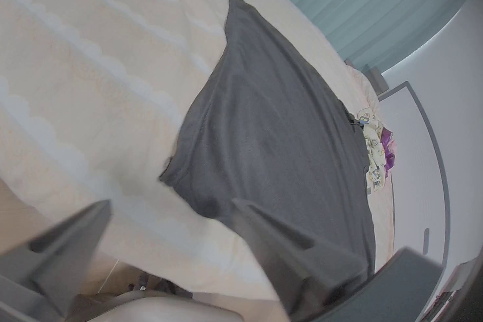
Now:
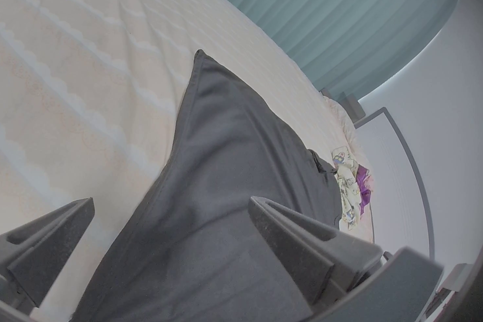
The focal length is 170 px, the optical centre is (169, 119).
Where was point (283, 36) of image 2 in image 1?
[306, 4]
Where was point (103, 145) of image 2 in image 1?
[170, 49]
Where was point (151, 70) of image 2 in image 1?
[197, 6]
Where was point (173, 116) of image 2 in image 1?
[222, 40]
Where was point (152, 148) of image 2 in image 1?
[210, 59]
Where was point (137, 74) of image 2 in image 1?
[186, 7]
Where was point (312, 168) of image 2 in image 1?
[342, 117]
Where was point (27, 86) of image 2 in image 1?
[94, 5]
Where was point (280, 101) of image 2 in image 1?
[308, 54]
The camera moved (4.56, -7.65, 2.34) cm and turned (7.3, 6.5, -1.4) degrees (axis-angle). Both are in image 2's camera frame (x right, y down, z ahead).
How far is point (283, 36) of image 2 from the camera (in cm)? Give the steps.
Same point in image 1: (306, 4)
Lens distortion: too large to triangulate
Depth by eye ≈ 122.7 cm
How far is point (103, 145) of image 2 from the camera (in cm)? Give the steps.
Same point in image 1: (170, 49)
Lens distortion: small
Corrected for the turn = (170, 49) rotated by (-7.3, -6.5, 1.4) degrees = (152, 73)
Disparity in y = 73 − 145 = -72 px
Pixels from centre = 73 − 119 = -46 px
Depth = (focal length × move down − pixels from centre × move ahead) / disparity = (170 × (-7.65) − (-46) × 2.34) / (-72) = (-1300.5 − (-107.64)) / (-72) = -1192.86 / (-72) = 16.6 cm
